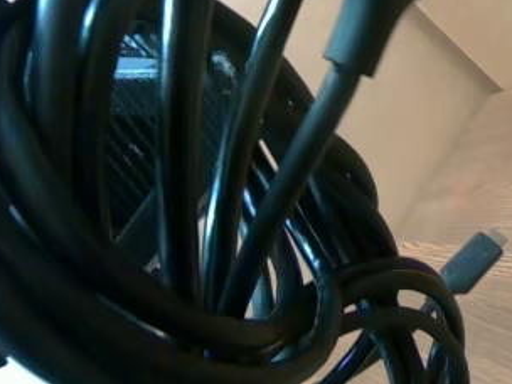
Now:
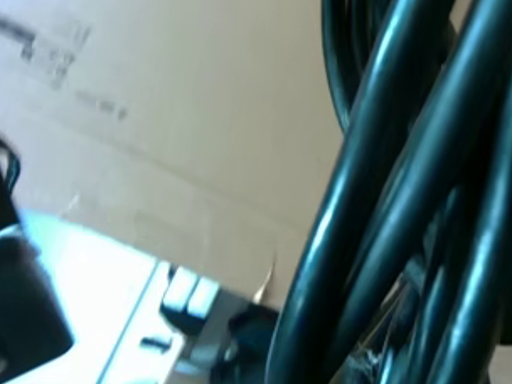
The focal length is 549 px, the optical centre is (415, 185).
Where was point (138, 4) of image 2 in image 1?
hidden
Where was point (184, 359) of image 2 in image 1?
out of view
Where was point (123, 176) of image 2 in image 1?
hidden
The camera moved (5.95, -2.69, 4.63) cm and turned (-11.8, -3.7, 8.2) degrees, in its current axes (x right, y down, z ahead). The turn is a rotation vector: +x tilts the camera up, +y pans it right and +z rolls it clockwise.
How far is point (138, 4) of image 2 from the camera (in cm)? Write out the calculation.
Same point in image 1: hidden, so can't triangulate
Depth by eye: about 86.6 cm
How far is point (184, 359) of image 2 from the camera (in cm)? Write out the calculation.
Same point in image 1: out of view, so can't triangulate
Depth by eye: about 353.9 cm
